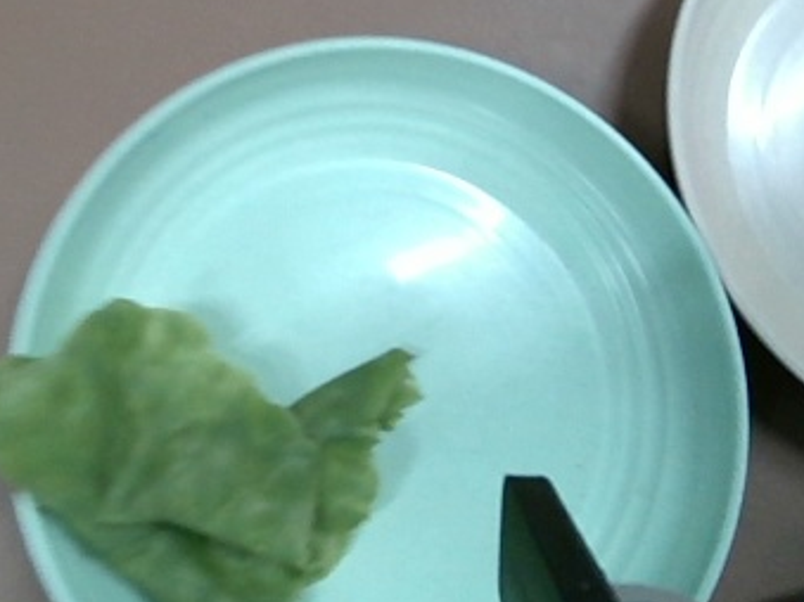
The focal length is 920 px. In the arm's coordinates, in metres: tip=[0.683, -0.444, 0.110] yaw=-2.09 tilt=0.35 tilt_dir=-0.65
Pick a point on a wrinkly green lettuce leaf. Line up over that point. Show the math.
Wrinkly green lettuce leaf: at (221, 498)
Going straight down, the gripper lands at: (238, 484)
Gap right in the image: about -0.004 m
Gap up in the image: about -0.003 m
Image right, in the arm's axes = (cos(yaw), sin(yaw)) = (cos(-2.09), sin(-2.09)) = (-0.496, -0.868)
Image up, in the arm's axes = (-sin(yaw), cos(yaw)) = (0.868, -0.496)
Move = gap right * image right + gap up * image up = -0.004 * (-0.496, -0.868) + (-0.003) * (0.868, -0.496) = (-0.001, 0.005) m
Goal = tip + move = (0.683, -0.444) + (-0.001, 0.005) = (0.682, -0.439) m
Length of the move = sqrt((-0.001)^2 + 0.005^2) = 0.005 m
Already lined up (within 0.02 m)? 0.005 < 0.02, so yes
